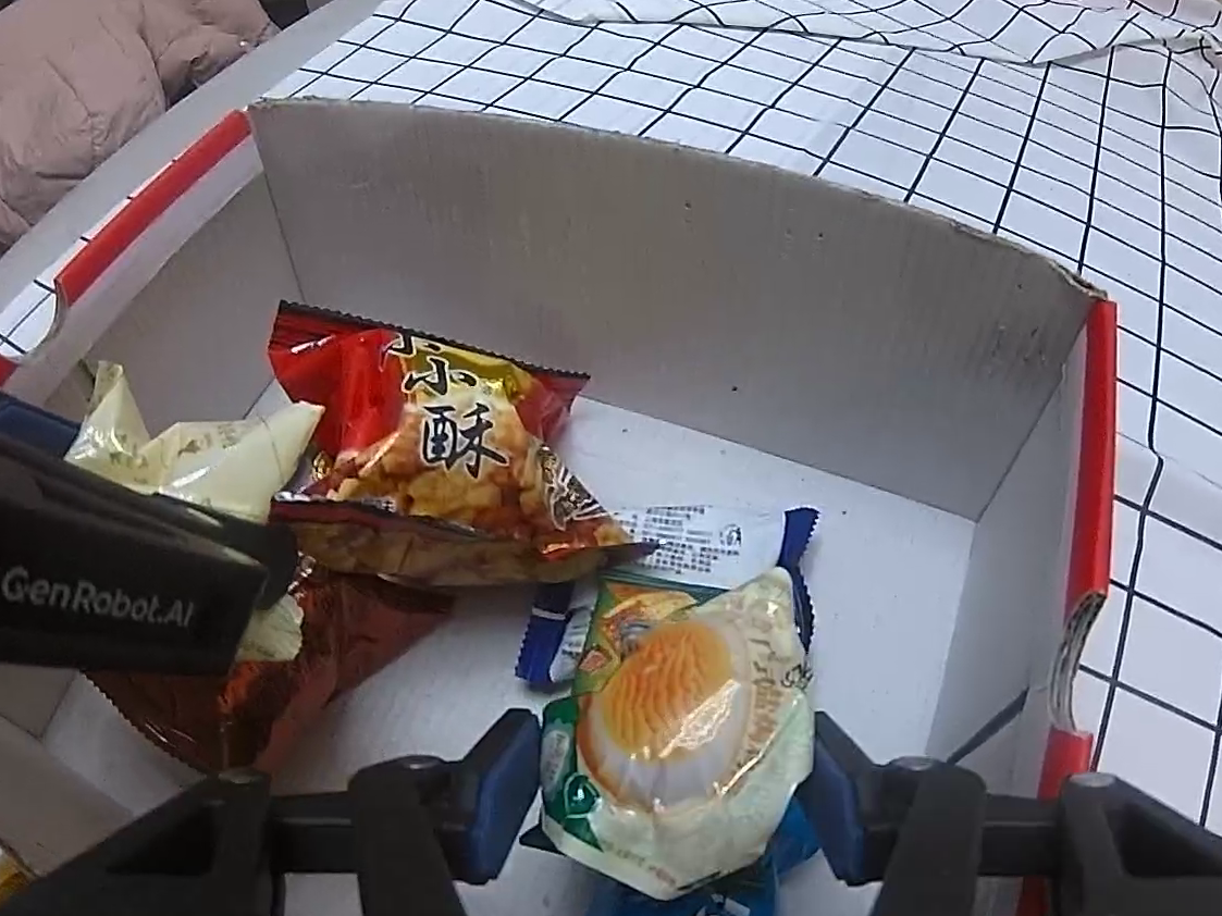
more distant: the green packet or the pink jacket = the pink jacket
the green packet width = 49 millimetres
dist the pink jacket located at (93,54) to the box located at (782,339) = 966 millimetres
the box located at (782,339) camera range = 240 millimetres
